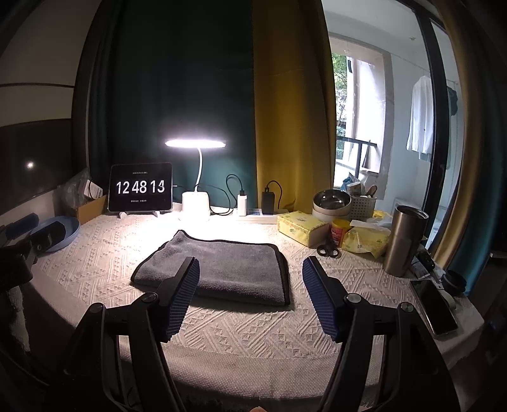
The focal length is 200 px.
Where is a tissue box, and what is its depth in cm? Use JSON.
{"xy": [303, 228], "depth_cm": 49.3}
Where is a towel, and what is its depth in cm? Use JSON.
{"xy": [236, 271], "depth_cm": 37.8}
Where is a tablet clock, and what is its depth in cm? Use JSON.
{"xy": [138, 188], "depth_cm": 61.9}
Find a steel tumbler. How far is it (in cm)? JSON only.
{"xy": [409, 221], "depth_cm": 30.9}
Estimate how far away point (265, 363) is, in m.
0.196
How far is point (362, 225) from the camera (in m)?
0.446
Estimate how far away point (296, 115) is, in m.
0.548
